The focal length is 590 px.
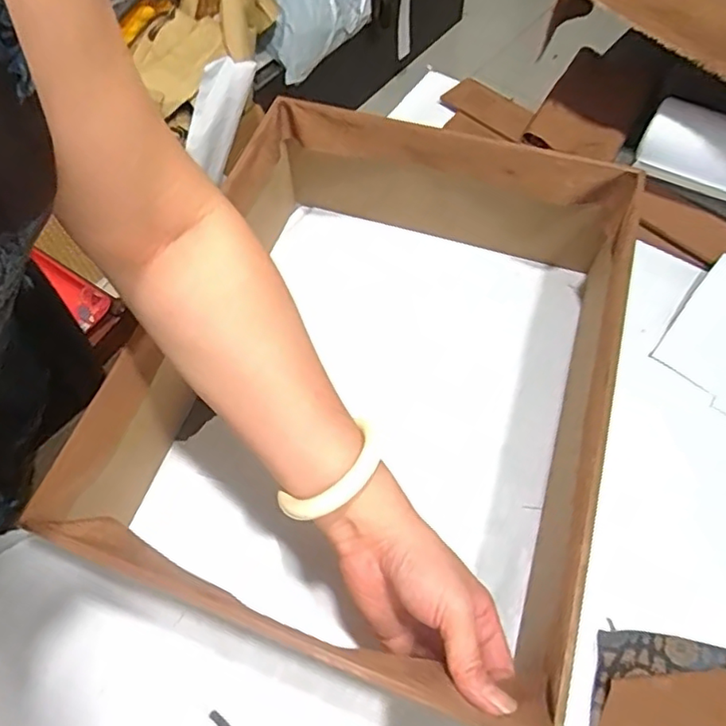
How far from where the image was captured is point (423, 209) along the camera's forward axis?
63.7cm

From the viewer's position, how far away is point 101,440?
425mm

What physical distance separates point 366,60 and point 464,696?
5.288 ft

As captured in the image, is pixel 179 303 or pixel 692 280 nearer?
pixel 179 303

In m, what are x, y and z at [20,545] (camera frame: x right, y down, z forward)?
(-0.295, 0.157, 0.493)

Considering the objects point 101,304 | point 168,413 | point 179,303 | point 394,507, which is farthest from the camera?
point 101,304

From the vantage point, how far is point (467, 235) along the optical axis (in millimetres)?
644

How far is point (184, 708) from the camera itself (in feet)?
1.458

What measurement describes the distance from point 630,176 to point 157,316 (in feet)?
1.339

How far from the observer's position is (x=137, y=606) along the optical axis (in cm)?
47.4

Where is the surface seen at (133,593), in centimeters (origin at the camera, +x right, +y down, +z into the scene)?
(-18.9, 19.0, 47.8)

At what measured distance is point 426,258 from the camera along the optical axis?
66.3 centimetres

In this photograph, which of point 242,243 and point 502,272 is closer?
point 242,243

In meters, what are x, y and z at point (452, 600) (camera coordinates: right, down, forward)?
(0.050, 0.136, 0.343)

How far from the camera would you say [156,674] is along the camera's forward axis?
45.6cm

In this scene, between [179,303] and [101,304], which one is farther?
[101,304]

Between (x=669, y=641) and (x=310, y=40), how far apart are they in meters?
1.341

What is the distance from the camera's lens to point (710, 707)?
1.443 ft

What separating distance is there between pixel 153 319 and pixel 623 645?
16.37 inches

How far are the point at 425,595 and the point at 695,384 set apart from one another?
0.370 meters

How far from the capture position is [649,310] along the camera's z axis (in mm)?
606

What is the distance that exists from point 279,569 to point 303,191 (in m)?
0.413

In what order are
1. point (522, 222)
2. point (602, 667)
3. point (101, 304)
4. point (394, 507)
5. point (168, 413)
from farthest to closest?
point (101, 304) > point (522, 222) > point (168, 413) > point (602, 667) > point (394, 507)
